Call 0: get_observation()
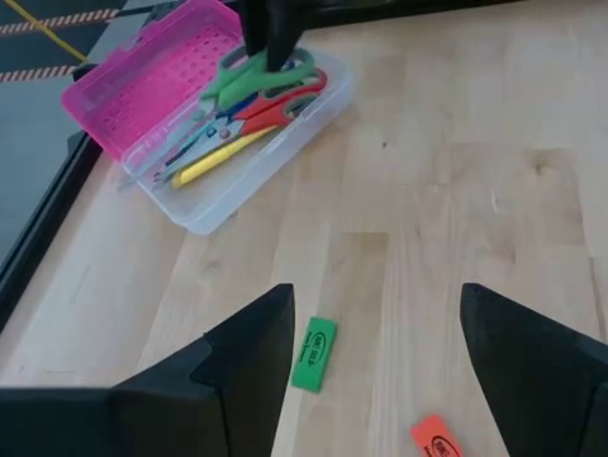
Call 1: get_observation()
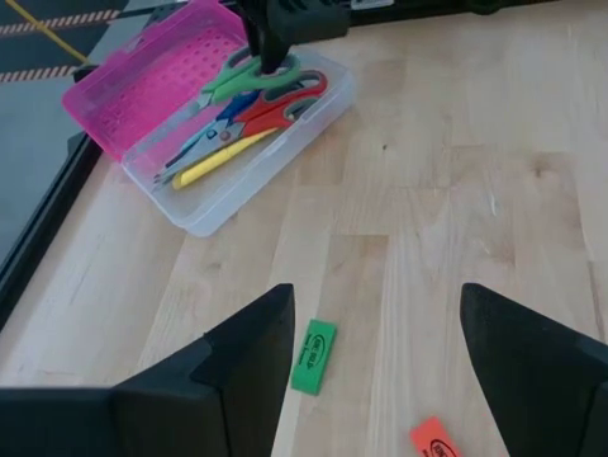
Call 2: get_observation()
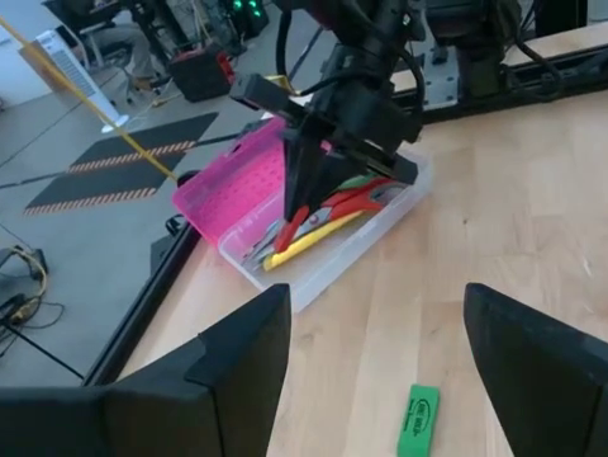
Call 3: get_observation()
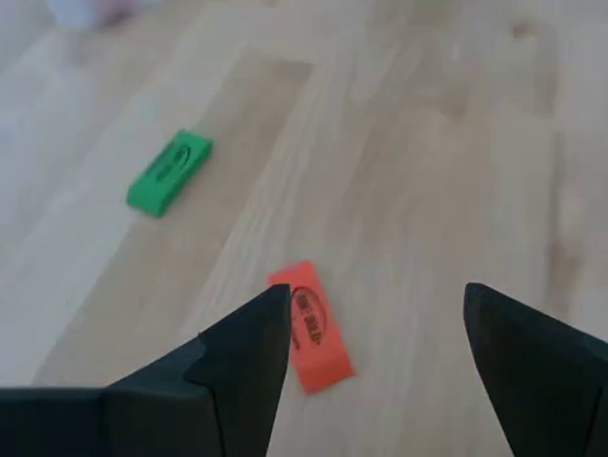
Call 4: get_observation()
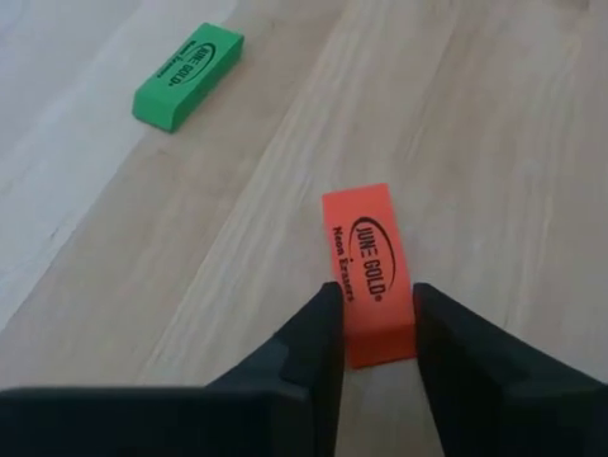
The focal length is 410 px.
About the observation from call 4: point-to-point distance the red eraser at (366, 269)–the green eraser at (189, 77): 9.5 centimetres
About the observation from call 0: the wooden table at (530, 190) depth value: 30.0 centimetres
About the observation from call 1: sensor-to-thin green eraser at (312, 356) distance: 28.5 centimetres
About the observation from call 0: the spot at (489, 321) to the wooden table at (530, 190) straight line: 25.8 centimetres
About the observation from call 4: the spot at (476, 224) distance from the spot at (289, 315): 5.8 centimetres
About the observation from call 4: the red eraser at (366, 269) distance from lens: 10.8 centimetres
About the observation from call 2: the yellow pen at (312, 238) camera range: 43.7 centimetres
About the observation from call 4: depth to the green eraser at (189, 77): 15.0 centimetres
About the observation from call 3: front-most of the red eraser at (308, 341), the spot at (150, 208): the red eraser at (308, 341)
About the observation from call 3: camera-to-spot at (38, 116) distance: 24.9 centimetres
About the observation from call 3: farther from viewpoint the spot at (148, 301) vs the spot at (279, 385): the spot at (148, 301)
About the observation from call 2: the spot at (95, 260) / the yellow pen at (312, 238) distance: 232.7 centimetres
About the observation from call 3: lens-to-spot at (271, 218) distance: 19.5 centimetres
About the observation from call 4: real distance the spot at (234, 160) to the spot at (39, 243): 6.6 centimetres
